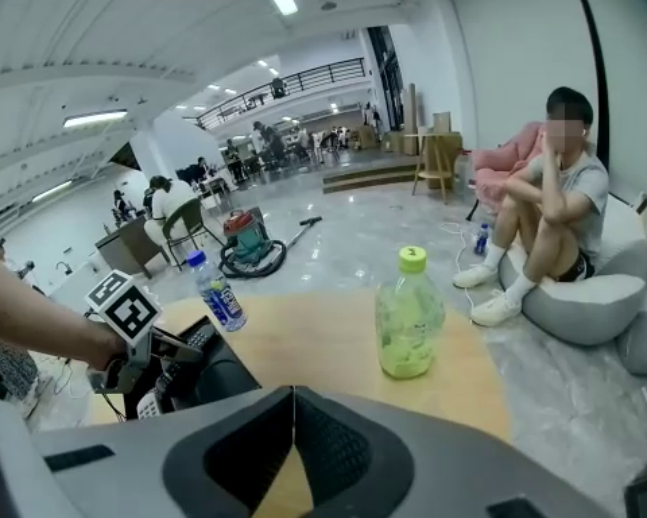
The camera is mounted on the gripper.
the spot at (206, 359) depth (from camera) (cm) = 30
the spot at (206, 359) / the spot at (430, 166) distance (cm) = 267
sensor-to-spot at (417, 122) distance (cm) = 327
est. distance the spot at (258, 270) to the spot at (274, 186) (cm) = 286
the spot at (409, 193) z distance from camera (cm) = 252
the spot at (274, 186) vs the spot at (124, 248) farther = spot at (274, 186)
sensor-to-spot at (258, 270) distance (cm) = 155
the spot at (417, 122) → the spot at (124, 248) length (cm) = 488
